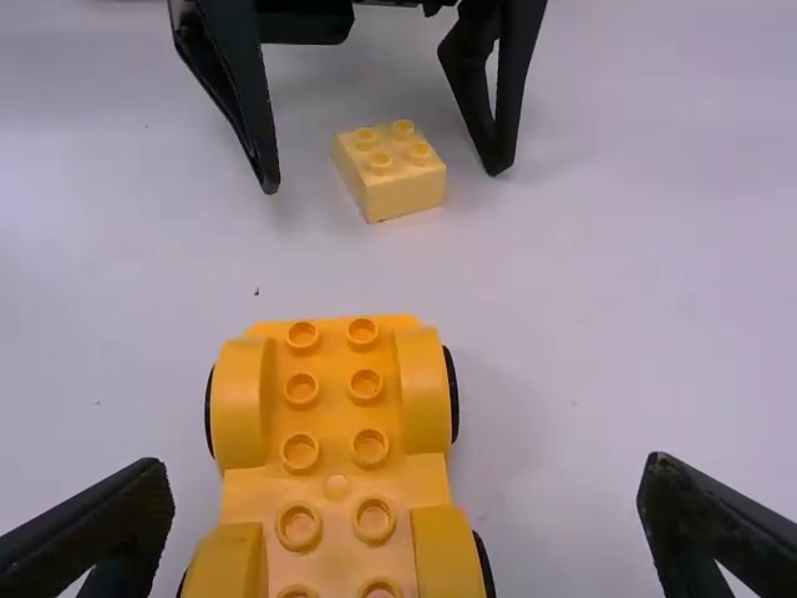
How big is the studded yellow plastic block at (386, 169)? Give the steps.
Physical size ≈ 3.8 cm
Opposite edges: (345, 181), (438, 156)
Size in pixels = √((438 − 345)² + (181 − 156)²) = 96 px
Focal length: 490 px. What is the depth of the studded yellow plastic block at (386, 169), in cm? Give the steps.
Depth = focal length × physical size ÷ size in pixels = 490 × 3.8 ÷ 96 = 19.4 cm
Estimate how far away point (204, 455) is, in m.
0.135
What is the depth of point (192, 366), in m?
0.151
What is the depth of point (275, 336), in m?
0.133
